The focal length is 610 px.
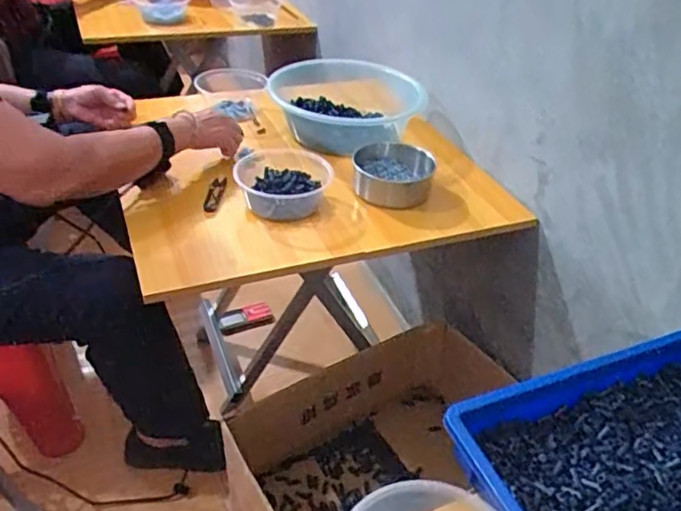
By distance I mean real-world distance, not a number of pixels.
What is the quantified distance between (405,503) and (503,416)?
149 millimetres

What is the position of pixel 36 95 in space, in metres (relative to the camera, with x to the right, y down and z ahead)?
(-0.562, -0.295, 1.142)

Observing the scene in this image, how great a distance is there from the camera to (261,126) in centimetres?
120.2

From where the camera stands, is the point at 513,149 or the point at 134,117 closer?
the point at 513,149

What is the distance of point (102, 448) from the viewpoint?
48.96 inches

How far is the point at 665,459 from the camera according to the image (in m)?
0.58

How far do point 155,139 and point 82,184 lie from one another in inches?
5.26

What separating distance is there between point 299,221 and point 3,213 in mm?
450

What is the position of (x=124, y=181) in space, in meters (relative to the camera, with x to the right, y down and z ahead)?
(-0.328, -0.112, 0.939)

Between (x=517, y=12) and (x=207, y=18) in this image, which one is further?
(x=207, y=18)

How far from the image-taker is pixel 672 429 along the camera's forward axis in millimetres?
617

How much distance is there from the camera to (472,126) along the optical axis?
3.805 feet

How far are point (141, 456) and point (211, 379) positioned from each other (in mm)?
250

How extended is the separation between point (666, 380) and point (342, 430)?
0.66 metres

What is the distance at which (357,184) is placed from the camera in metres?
1.04

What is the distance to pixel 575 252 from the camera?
91.0 centimetres

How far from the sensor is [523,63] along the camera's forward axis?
100.9cm

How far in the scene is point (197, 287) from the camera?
82.2 cm

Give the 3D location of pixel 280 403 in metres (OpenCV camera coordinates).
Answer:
(-0.106, 0.261, 1.077)

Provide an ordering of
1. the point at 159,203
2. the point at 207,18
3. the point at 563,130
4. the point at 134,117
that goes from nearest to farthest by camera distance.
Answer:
1. the point at 563,130
2. the point at 159,203
3. the point at 134,117
4. the point at 207,18

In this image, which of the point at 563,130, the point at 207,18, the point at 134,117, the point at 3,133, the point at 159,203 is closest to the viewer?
the point at 3,133

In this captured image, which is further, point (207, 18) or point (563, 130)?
point (207, 18)

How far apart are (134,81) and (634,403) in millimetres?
2181
